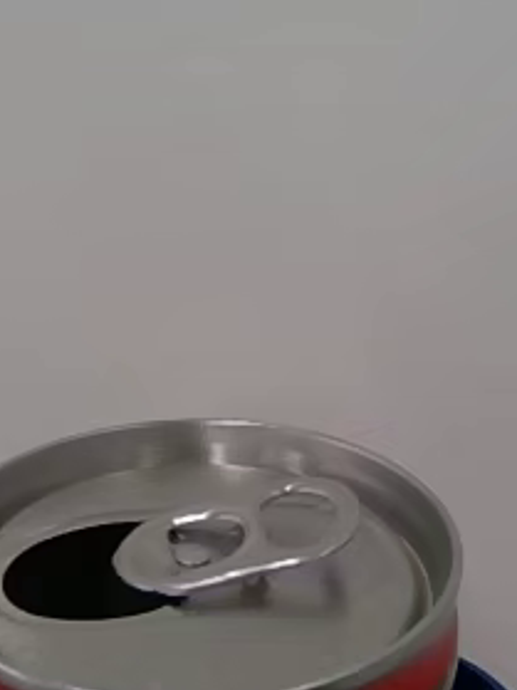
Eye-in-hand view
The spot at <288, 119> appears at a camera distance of 6.2 inches.
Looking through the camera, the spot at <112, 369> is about 7.1 inches away.
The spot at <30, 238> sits 6.8 inches from the camera.
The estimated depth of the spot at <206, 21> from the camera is 6.0 inches.
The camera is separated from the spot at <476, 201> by 6.2 inches.
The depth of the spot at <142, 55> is 6.2 inches.
